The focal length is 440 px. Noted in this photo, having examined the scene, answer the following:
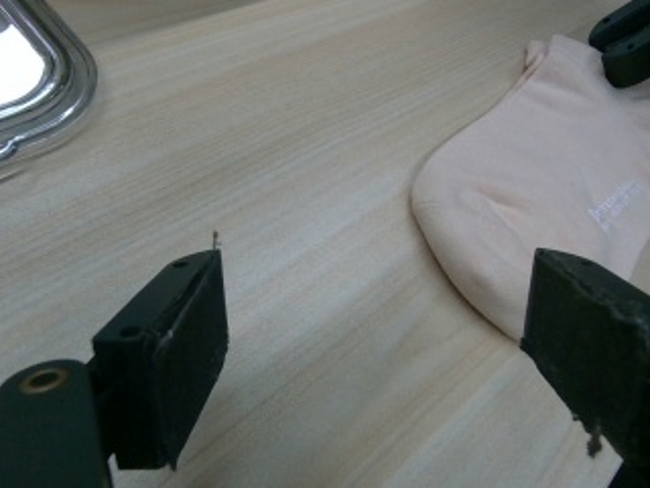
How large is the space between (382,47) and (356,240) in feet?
0.350

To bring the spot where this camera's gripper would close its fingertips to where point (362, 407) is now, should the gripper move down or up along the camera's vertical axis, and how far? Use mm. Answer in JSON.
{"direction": "down", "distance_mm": 37}

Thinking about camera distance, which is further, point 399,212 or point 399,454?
point 399,212

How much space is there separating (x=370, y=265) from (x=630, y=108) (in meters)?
0.181

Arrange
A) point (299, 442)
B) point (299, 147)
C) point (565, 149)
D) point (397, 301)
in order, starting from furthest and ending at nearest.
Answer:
point (565, 149), point (299, 147), point (397, 301), point (299, 442)

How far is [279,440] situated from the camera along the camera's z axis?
112 millimetres

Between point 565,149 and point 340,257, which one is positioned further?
point 565,149

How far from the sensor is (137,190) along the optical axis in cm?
14.0

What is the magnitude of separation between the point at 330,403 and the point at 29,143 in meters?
0.120

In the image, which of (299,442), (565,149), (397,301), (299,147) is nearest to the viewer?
(299,442)

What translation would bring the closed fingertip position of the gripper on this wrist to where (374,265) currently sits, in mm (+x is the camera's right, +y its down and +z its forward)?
(2, -1, 30)

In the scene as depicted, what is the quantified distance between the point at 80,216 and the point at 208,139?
4.8 centimetres

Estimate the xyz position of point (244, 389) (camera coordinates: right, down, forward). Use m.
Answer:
(-0.021, 0.038, 0.116)

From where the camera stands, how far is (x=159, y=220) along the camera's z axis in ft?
0.446

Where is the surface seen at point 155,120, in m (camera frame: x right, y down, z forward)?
(-0.058, -0.043, 0.155)

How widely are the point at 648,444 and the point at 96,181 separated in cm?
14.9

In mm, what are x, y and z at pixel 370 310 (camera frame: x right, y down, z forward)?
(14, 20, 135)

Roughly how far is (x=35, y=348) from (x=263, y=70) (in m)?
0.126

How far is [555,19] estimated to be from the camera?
0.825 feet

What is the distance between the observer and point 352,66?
0.627 ft

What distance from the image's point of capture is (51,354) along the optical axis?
11.2 cm

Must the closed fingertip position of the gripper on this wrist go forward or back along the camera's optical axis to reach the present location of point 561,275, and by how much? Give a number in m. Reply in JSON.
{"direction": "back", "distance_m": 0.032}

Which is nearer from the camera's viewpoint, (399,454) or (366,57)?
(399,454)

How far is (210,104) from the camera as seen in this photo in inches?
6.43

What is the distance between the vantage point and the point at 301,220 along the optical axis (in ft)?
0.479

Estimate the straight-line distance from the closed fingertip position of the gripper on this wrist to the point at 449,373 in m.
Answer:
0.042

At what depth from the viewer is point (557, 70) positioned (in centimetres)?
22.4
